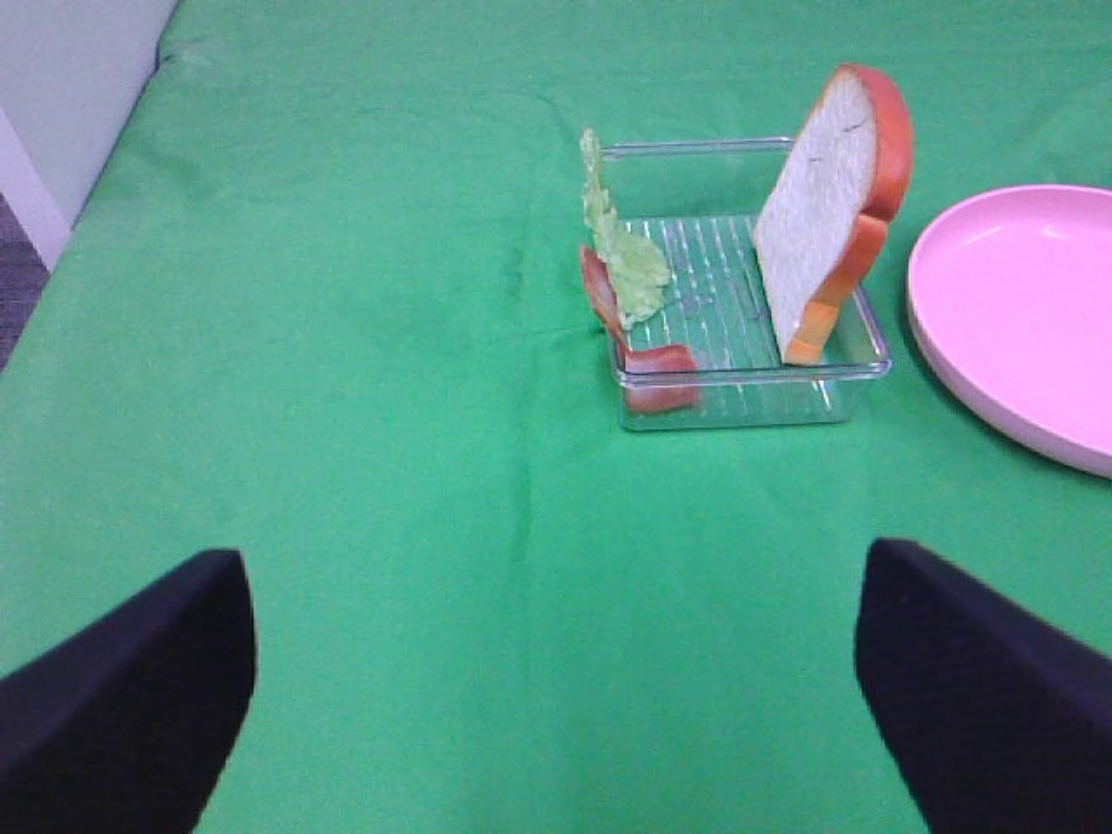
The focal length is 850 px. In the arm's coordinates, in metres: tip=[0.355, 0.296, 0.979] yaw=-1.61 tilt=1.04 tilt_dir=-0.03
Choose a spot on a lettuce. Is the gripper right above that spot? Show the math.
Lettuce: at (624, 261)
Spot straight below the gripper: below the picture
Error right in the picture ~ 0.045 m
Error up in the picture ~ 0.324 m
Picture right, in the arm's axes = (cos(yaw), sin(yaw)) = (cos(-1.61), sin(-1.61)) = (-0.039, -0.999)
Picture up, in the arm's axes = (-sin(yaw), cos(yaw)) = (0.999, -0.039)
Move = error right * picture right + error up * picture up = 0.045 * (-0.039, -0.999) + 0.324 * (0.999, -0.039) = (0.322, -0.058) m
Goal = tip + move = (0.355, 0.296) + (0.322, -0.058) = (0.677, 0.238) m
Distance to move = sqrt(0.322**2 + (-0.058)**2) = 0.327 m
Lined up (within 0.02 m)? 0.327 >= 0.02, so no
